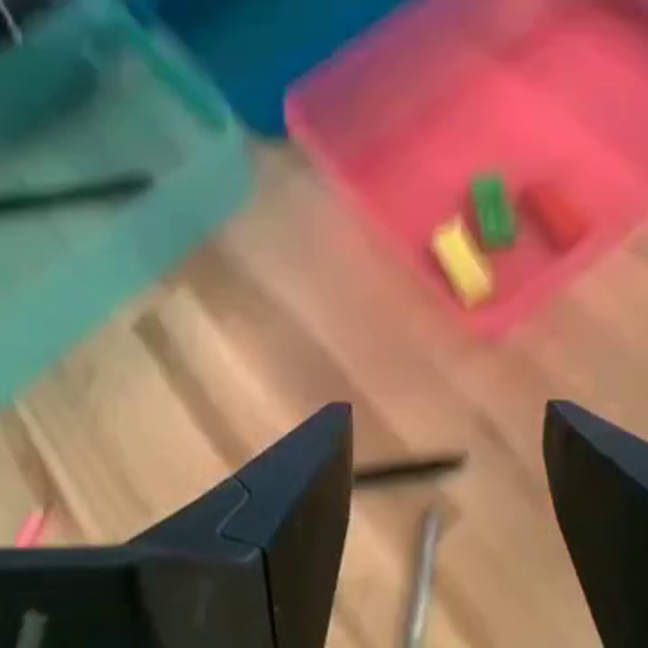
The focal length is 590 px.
<question>Farther from the gripper's fingertips: the yellow eraser at pixel (x=454, y=249) or the pink bin at pixel (x=587, y=96)?</question>
<answer>The pink bin</answer>
<question>Is the red eraser at pixel (x=551, y=209) situated to the left of the gripper?</question>
<answer>No</answer>
<question>Say the robot moves its gripper 0.2 m forward in the direction it's pointing. Would the fingertips end up short of where they'd be level with the red eraser at pixel (x=551, y=209)?</question>
<answer>Yes</answer>
<question>In the image, to move the pink bin at pixel (x=587, y=96) to the red eraser at pixel (x=551, y=209), is the direction down or up?</question>
<answer>Down</answer>
